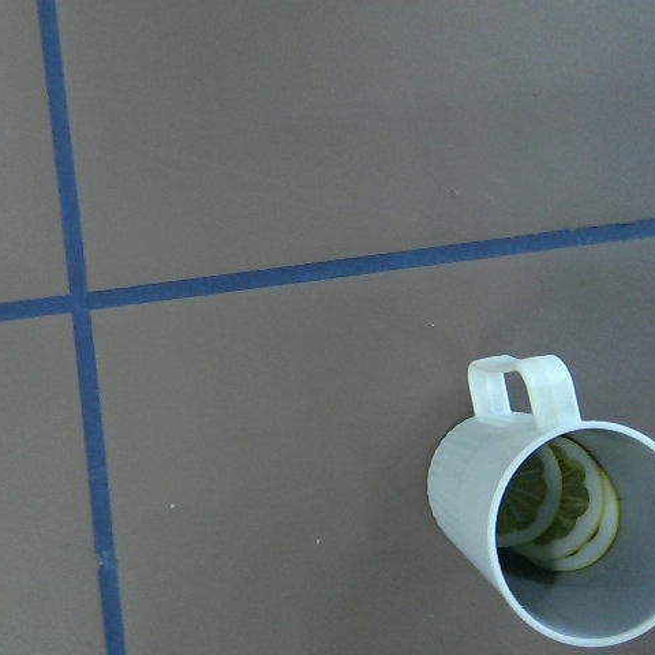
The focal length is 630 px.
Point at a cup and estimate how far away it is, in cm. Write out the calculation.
Location: (605, 603)
Opposite edges: (489, 581), (623, 426)
Span in the image = √((623 - 489)² + (581 - 426)²) = 205 px
Actual span ≈ 8.3 cm
Depth = focal length × actual span / span in the image = 630 × 8.3 / 205 = 25.5 cm
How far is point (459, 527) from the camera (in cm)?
28.6
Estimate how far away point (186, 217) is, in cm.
34.5
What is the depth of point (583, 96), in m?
0.354
